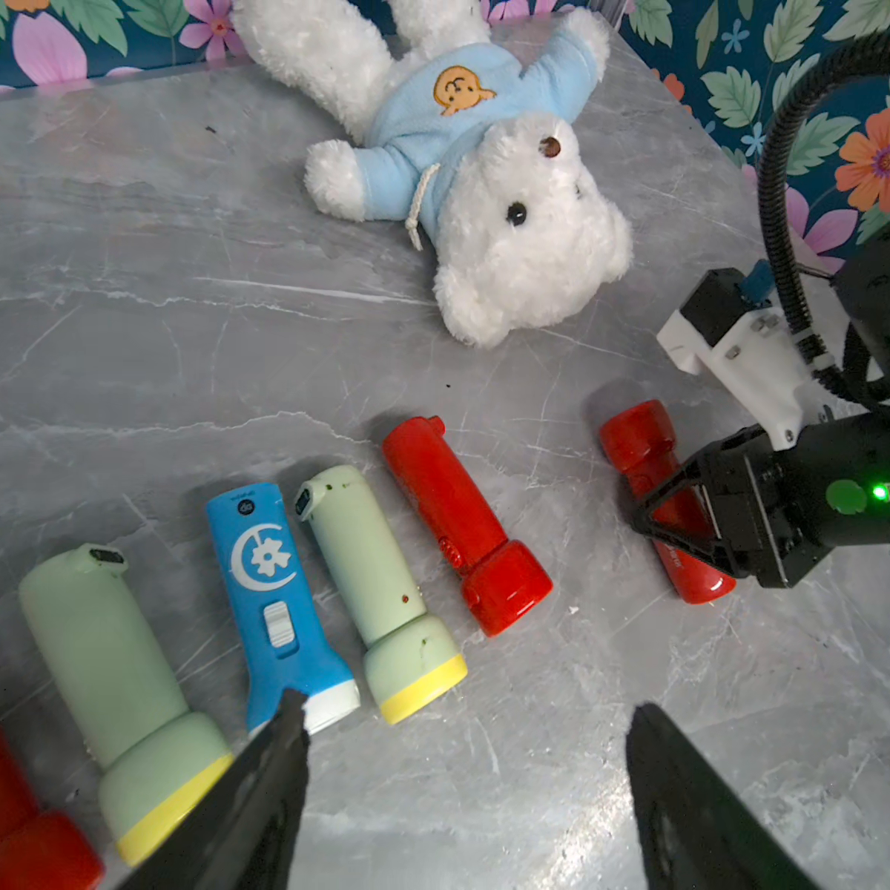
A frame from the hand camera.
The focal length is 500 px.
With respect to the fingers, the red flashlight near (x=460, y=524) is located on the left.
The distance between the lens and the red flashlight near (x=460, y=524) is 27.0 cm.
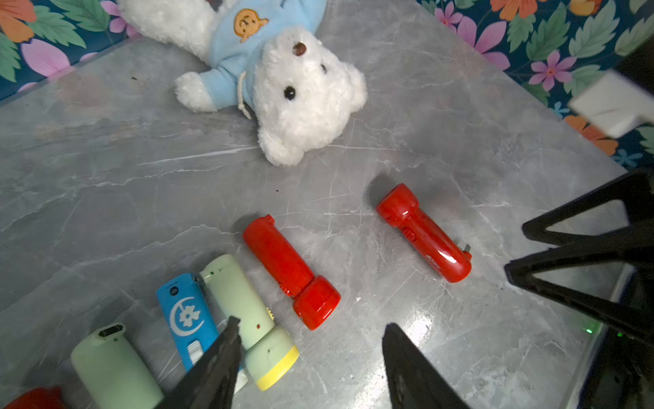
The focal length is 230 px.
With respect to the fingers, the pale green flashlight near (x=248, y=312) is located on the left.
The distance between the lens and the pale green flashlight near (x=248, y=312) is 21.9 cm.
